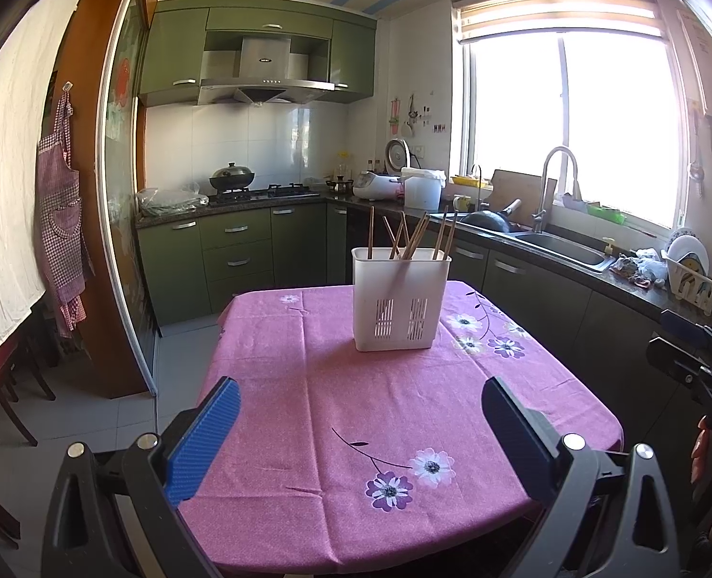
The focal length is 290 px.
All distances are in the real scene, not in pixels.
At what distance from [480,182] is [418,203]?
35.7 cm

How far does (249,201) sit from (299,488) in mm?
1794

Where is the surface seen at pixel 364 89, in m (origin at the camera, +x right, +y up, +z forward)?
(0.064, 1.588, 1.941)

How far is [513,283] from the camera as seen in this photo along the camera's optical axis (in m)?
0.898

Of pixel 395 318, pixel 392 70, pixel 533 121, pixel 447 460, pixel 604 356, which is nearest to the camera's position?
pixel 447 460

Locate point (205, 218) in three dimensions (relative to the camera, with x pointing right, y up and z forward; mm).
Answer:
(-910, 434, 1583)

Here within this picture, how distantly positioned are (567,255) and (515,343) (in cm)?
84.5

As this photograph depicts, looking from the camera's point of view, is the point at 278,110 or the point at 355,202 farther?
the point at 278,110

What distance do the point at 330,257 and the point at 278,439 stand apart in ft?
6.043

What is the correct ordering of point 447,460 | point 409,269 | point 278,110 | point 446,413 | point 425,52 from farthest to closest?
1. point 278,110
2. point 425,52
3. point 409,269
4. point 446,413
5. point 447,460

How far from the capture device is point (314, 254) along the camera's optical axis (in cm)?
208.5

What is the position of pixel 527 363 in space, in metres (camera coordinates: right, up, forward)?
(0.297, -0.128, 0.435)

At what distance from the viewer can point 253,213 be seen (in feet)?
5.699

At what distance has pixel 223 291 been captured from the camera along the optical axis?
181.7 centimetres

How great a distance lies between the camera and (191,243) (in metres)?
1.586

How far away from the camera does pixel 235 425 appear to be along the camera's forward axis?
31.3 cm

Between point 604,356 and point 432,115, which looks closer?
point 604,356

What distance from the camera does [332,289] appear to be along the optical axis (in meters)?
0.702

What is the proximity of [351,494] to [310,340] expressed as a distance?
0.959ft

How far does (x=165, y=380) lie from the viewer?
130.8 centimetres

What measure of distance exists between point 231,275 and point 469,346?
5.504 ft

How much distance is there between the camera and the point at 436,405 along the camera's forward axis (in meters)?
0.360

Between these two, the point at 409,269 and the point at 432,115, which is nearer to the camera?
the point at 409,269
